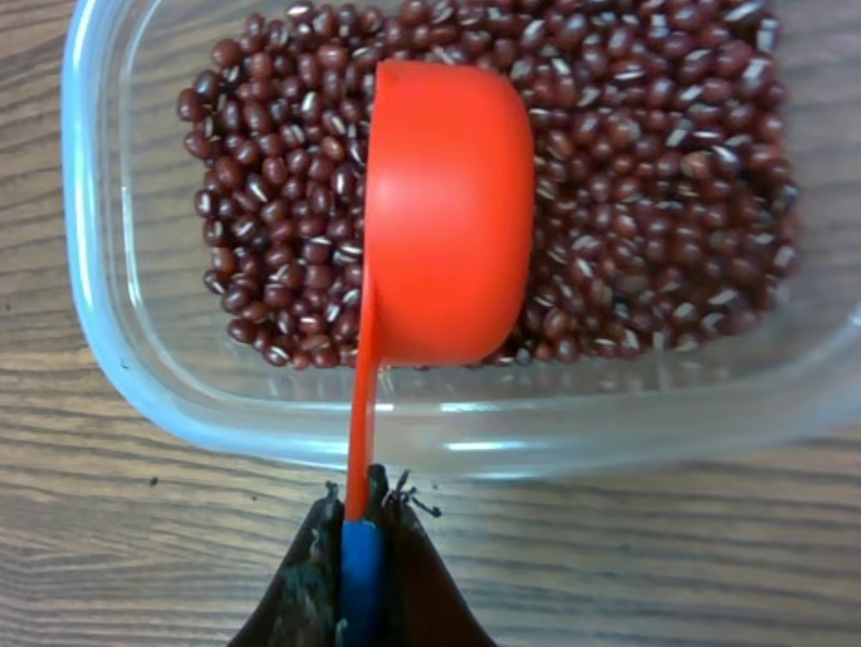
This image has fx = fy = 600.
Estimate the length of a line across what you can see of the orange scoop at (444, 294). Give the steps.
Actual size ≈ 2.9 cm
Endpoints: (363, 289), (520, 299)
Size in the image = √((520 - 363)² + (299 - 289)²) = 157 px
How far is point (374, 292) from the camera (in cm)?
10.2
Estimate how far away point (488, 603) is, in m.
0.173
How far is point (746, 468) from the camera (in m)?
0.155
